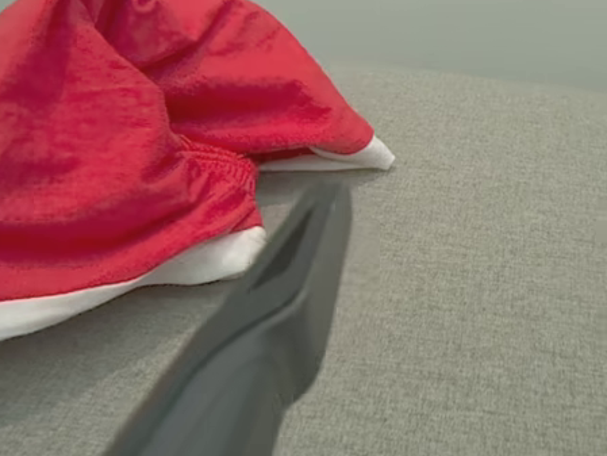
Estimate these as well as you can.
Looking through the camera, point (404,302) is about 10.5 inches away.
Looking through the camera, point (300,10) is about 30.4 inches away.
Looking through the camera, point (554,46) is about 27.8 inches away.
